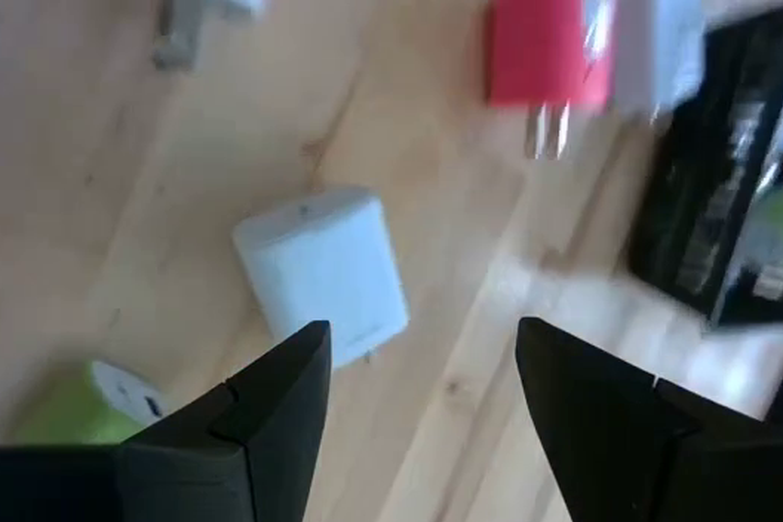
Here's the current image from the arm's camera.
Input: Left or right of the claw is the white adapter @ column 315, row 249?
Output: left
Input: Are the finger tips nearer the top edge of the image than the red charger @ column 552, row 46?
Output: no
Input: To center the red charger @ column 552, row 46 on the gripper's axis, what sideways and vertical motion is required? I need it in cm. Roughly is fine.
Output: right by 4 centimeters; up by 7 centimeters
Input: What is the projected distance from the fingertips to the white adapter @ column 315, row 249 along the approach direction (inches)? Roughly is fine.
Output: ~1 inch
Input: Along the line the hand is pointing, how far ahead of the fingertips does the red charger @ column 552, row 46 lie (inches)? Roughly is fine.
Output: ~3 inches
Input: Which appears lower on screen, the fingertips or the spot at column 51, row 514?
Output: the spot at column 51, row 514
